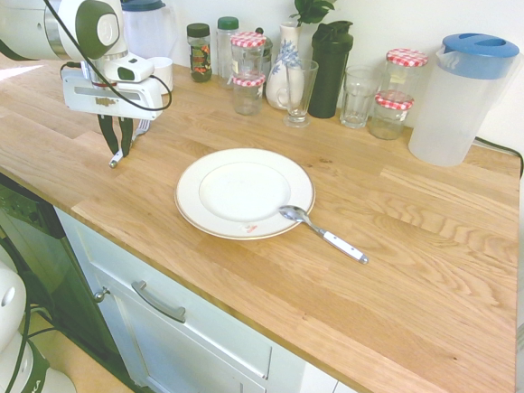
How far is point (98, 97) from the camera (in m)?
0.690
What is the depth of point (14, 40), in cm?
52.4
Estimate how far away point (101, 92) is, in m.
0.686
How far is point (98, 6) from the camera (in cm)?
52.8
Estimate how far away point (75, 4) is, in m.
0.507
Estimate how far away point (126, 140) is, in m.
0.737
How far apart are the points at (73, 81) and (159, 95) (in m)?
0.167
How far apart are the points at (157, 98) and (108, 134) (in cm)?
14.3
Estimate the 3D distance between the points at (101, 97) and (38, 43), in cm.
17.2
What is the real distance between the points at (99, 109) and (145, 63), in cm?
13.4
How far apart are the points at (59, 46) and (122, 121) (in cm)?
20.9
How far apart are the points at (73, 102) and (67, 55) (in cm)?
18.8
